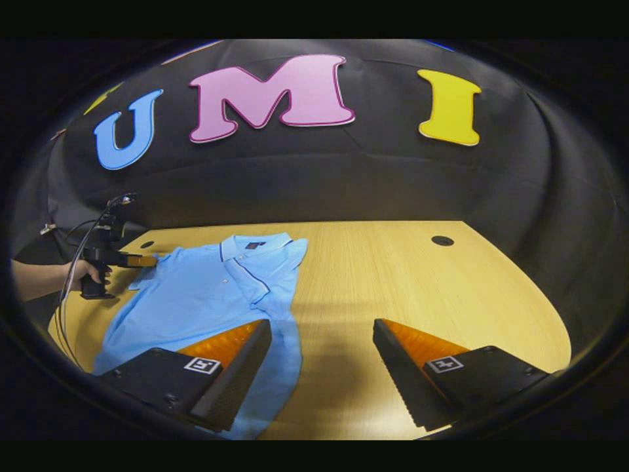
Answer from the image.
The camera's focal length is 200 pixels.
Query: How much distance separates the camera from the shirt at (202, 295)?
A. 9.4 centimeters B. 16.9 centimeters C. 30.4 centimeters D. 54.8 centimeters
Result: C. 30.4 centimeters
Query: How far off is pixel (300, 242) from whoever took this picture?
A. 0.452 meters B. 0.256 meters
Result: A. 0.452 meters
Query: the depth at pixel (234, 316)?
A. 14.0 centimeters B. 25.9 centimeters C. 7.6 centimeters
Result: B. 25.9 centimeters
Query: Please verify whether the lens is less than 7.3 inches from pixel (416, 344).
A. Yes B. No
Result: A. Yes
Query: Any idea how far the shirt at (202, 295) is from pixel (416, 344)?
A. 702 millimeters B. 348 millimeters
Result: B. 348 millimeters
